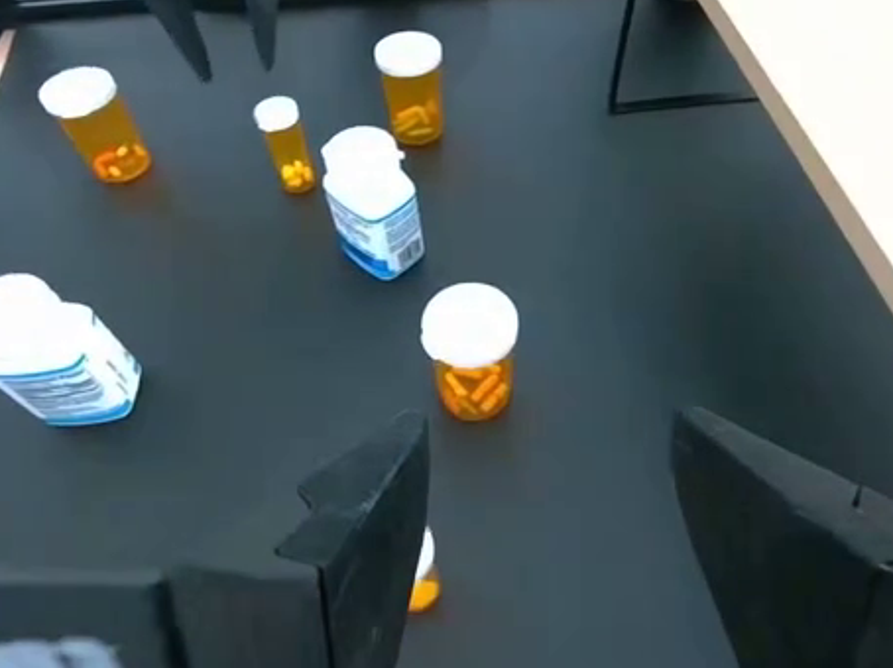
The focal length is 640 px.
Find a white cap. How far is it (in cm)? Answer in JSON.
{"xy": [471, 323], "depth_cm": 29.6}
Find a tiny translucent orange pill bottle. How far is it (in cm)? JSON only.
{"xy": [81, 101], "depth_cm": 40.9}
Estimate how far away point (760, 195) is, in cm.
43.5
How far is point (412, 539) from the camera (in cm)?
9.0
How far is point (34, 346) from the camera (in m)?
0.29
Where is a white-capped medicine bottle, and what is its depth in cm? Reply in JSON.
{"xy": [50, 356], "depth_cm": 29.7}
